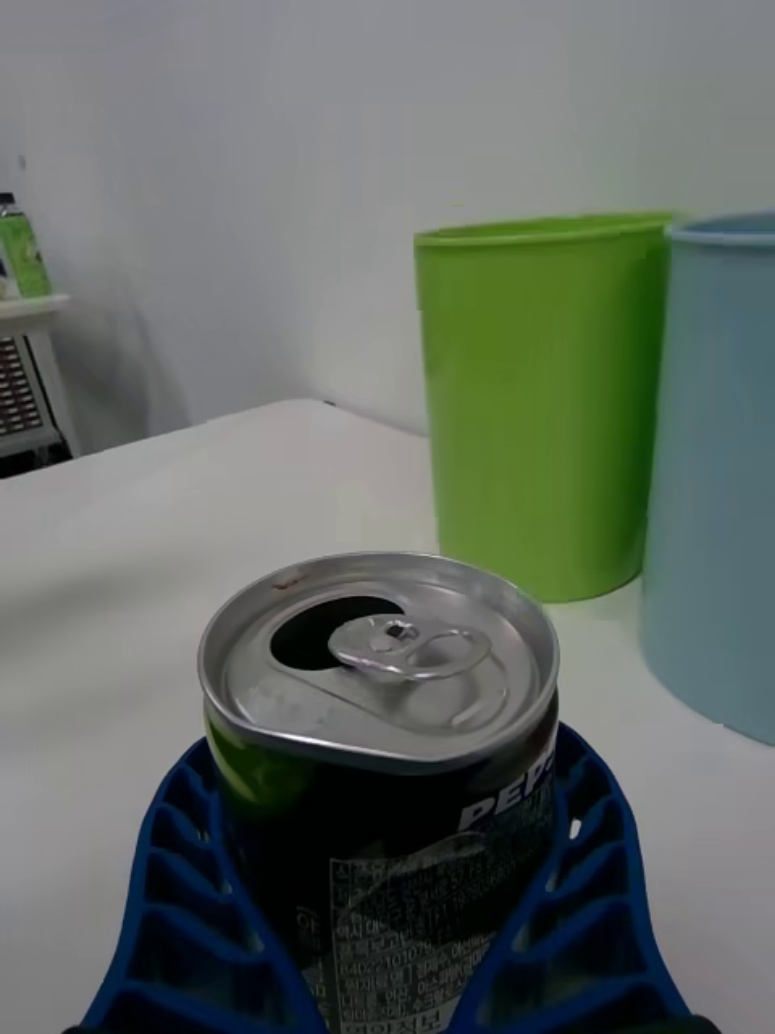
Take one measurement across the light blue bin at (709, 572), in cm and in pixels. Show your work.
Real size: about 24.6 cm
Opposite edges: (707, 222), (707, 716)
Size in pixels = 716 - 222 = 494 px
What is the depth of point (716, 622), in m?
0.295
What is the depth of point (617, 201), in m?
0.438
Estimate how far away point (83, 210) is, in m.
1.481
